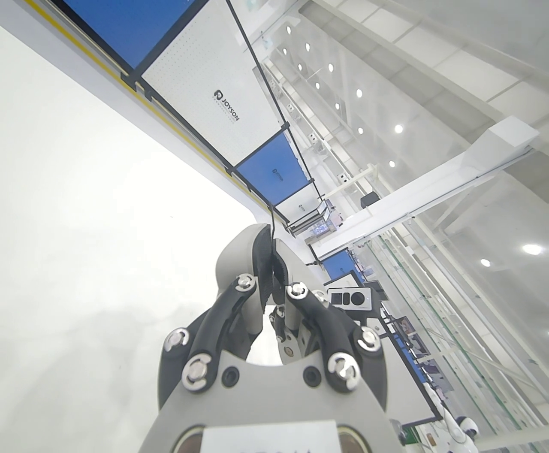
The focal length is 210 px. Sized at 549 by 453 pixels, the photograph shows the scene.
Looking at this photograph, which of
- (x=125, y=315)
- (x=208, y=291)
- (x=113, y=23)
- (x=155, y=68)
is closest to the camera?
(x=125, y=315)

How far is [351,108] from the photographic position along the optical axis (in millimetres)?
4673

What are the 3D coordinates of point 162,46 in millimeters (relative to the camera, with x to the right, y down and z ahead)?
(-854, -1526, 1501)

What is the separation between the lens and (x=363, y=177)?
5.03 metres

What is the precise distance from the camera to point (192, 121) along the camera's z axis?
6.581 ft

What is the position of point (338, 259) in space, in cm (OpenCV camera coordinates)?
(145.7, 43.4, 413.7)

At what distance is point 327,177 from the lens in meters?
5.16

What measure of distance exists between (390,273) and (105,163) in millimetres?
5606

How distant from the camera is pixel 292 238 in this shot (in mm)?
4113

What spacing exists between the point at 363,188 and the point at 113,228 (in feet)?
18.30

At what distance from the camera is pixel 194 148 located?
2139mm

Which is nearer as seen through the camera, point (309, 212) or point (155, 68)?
point (155, 68)

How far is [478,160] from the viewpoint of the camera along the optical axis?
2.54m

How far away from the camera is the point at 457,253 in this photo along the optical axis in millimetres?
4029

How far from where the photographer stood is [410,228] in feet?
14.58

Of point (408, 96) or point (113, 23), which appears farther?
point (408, 96)

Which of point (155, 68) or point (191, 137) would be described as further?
point (191, 137)

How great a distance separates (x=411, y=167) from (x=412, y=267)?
2.31 metres

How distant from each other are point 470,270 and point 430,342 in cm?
173.1

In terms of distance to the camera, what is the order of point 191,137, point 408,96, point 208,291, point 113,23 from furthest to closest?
point 408,96
point 191,137
point 113,23
point 208,291

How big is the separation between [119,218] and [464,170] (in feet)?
12.99

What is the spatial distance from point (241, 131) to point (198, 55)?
30.24 inches

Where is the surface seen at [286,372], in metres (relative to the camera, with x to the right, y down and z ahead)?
(0.005, 0.044, 0.064)
